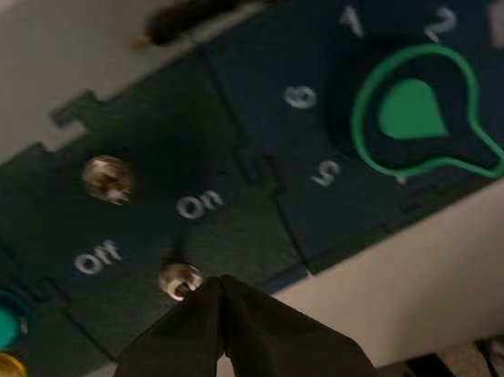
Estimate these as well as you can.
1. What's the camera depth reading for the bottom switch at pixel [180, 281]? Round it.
16 centimetres
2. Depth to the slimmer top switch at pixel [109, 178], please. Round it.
14 centimetres
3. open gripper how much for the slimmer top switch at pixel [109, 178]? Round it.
2 centimetres
